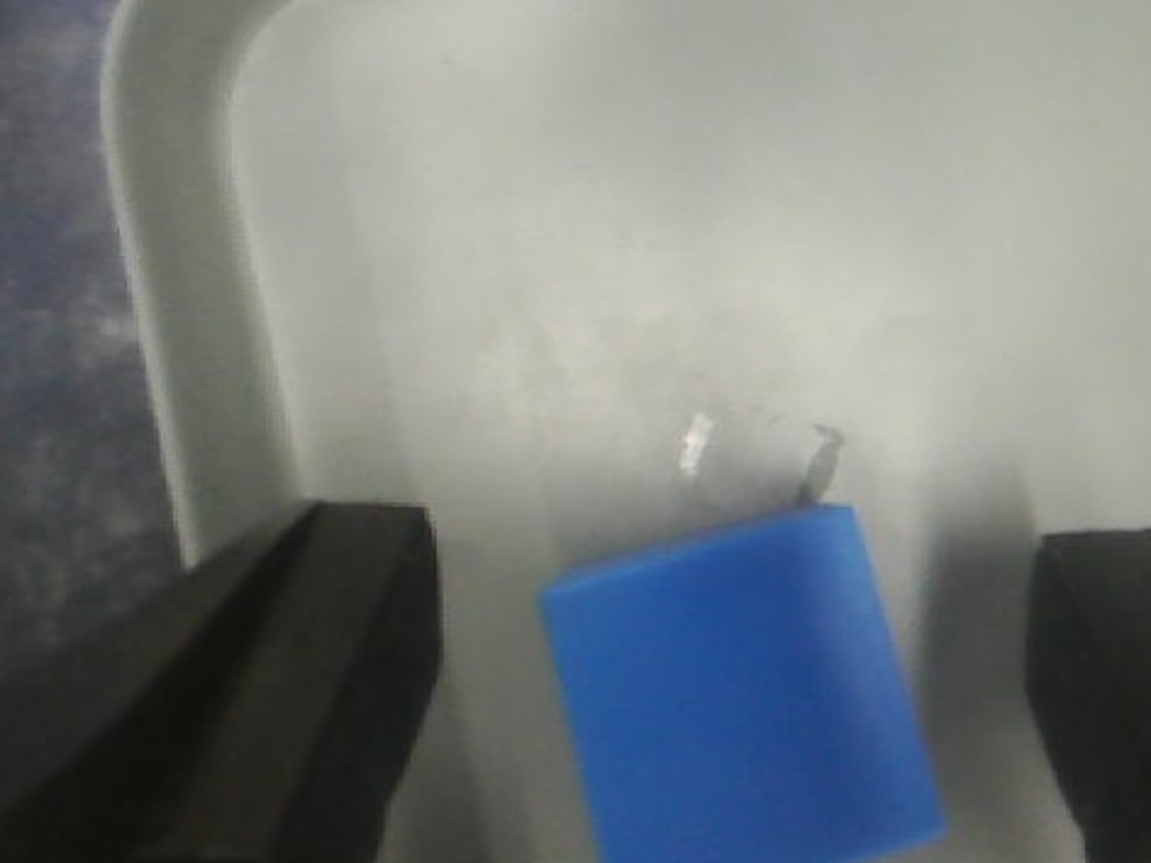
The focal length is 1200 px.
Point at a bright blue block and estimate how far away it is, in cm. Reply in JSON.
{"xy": [752, 752], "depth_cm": 12.0}
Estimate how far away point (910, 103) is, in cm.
17.1
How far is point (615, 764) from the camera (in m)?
0.118
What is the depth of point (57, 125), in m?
0.159
